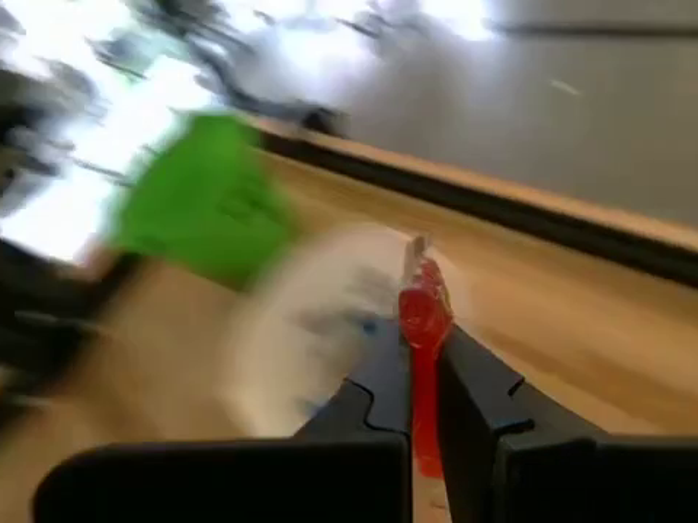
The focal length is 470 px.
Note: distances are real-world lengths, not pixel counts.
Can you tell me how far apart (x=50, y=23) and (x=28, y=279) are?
3.30 metres

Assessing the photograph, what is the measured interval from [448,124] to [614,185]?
0.71m

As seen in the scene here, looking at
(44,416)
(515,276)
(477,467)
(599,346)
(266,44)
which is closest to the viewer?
(477,467)

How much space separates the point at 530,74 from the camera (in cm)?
175.5

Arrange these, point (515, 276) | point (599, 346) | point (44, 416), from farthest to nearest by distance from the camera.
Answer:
point (44, 416)
point (515, 276)
point (599, 346)

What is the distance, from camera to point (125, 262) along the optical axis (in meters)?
0.66

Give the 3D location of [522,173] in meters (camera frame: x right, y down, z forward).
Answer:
(0.574, -0.289, 1.510)

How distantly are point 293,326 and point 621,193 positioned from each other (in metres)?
1.28

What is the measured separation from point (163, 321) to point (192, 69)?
3119 millimetres

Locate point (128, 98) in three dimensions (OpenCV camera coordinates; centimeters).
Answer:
(-139.7, -104.3, 309.2)

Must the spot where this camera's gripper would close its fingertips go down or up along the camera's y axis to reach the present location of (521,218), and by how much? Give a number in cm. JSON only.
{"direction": "up", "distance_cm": 5.4}

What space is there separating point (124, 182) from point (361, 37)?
2.37 m

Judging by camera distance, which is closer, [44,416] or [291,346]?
[291,346]

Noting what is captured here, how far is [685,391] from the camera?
270 mm

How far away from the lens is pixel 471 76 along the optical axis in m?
1.92

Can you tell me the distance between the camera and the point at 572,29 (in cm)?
177.2

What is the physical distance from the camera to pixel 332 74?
8.162 feet

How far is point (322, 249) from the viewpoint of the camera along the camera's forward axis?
0.32 metres

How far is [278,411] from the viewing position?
30.9 centimetres

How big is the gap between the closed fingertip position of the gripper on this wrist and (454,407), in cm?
3.2

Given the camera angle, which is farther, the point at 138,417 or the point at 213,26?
the point at 213,26

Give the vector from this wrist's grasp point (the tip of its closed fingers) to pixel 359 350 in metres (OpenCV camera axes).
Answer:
(-0.009, 0.050, 0.252)

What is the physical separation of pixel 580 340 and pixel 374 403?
0.30 m

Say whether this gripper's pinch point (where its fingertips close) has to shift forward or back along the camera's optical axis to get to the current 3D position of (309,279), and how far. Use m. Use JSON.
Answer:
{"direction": "forward", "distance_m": 0.228}

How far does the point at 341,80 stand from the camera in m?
2.41

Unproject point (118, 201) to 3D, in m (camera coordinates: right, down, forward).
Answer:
(-0.228, -0.060, 0.483)

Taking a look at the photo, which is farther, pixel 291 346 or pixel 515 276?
pixel 515 276
